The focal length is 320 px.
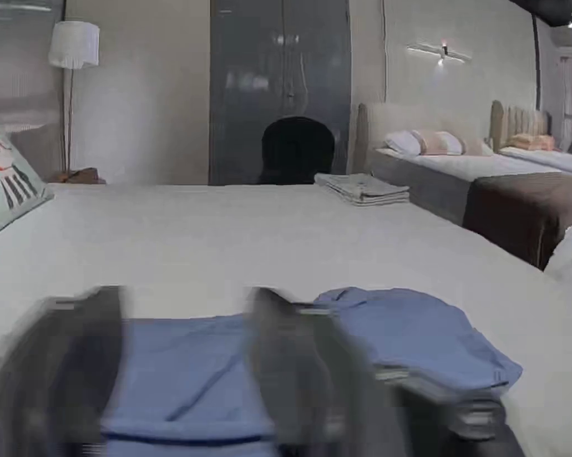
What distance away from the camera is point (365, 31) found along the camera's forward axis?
9.377 feet

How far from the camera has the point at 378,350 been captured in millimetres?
486

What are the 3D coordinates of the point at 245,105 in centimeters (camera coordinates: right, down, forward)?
(-34.5, -113.3, 274.6)

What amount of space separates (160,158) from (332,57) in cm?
197.3

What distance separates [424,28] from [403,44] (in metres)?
0.43

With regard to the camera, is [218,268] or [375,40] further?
[375,40]

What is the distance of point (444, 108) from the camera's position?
11.423 ft

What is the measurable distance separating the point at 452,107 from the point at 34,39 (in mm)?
4459

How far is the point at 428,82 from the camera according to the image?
3.29 metres

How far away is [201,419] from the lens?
33.6 cm

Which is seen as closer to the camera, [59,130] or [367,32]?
[59,130]

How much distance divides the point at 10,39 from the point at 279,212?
6.351 ft

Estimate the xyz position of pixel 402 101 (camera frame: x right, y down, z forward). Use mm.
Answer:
(1374, -1311, 3262)

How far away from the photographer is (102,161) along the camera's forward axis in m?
2.47

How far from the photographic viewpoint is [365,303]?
57.8 centimetres

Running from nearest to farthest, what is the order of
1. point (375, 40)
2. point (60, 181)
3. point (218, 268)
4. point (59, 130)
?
point (218, 268), point (60, 181), point (59, 130), point (375, 40)

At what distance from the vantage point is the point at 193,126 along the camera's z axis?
8.692 feet

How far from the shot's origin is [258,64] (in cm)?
264.1

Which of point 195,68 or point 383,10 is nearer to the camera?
point 195,68

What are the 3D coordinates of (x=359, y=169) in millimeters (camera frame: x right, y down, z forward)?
(785, -579, 3285)

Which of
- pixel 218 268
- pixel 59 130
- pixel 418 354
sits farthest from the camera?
pixel 59 130

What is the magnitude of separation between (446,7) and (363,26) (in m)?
1.42

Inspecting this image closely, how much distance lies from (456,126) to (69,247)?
152.87 inches
